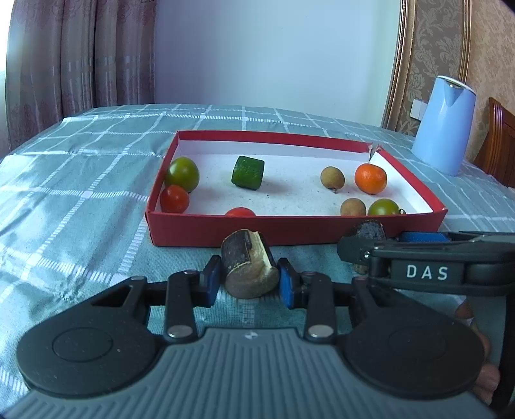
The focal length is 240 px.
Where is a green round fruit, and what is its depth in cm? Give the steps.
Position in the image: (183, 172)
Endpoints: (168, 169), (199, 178)
Span in pixels = √((199 - 168)² + (178 - 169)²) = 32 px
True span ≈ 3.2 cm
Distance from the camera = focal length × true span / span in pixels = 240 × 3.2 / 32 = 24.0 cm
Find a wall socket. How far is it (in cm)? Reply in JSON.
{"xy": [419, 106], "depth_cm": 83.4}
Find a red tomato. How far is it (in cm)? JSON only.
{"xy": [174, 197], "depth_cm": 20.0}
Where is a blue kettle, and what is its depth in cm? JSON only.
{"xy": [444, 130], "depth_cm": 40.7}
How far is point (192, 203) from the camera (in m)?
0.227
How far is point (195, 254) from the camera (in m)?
0.176
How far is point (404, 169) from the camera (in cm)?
29.7
